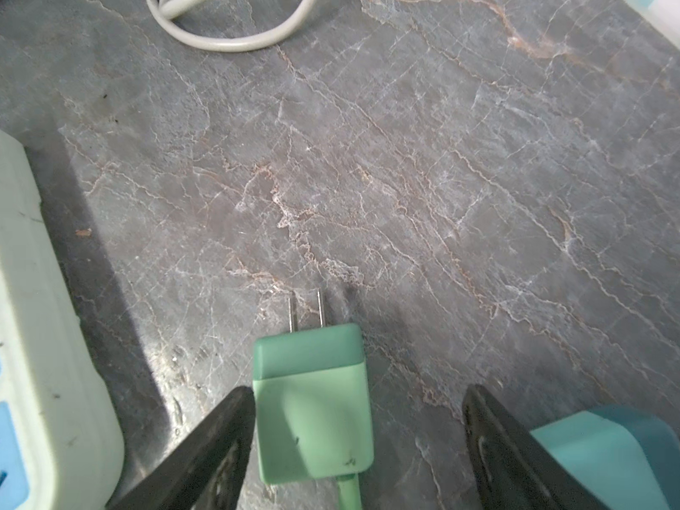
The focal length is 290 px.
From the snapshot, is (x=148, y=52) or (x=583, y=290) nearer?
(x=583, y=290)

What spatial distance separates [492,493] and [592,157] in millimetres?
152

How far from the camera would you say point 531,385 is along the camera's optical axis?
0.387ft

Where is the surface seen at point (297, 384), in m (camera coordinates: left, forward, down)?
(0.015, 0.106, 0.044)

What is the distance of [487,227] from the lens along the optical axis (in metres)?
0.14

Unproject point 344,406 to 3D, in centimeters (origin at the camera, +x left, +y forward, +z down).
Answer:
(-0.2, 10.3, 5.0)

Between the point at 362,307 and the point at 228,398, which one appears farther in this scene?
the point at 362,307

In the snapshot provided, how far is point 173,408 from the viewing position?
133 mm

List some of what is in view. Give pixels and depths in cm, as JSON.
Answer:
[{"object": "teal plug", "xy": [611, 455], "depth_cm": 9.1}, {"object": "green plug", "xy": [311, 398], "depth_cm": 10.4}]

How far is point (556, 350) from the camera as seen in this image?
12.0 cm

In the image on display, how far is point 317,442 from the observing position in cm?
10.2

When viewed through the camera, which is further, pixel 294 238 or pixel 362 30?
pixel 362 30

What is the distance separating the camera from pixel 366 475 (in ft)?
0.39

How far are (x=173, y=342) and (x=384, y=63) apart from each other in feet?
0.59

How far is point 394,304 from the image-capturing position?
132 mm

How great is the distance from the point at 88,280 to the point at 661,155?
29.5 cm

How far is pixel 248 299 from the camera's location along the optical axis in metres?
0.14

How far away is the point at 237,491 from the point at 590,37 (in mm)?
262
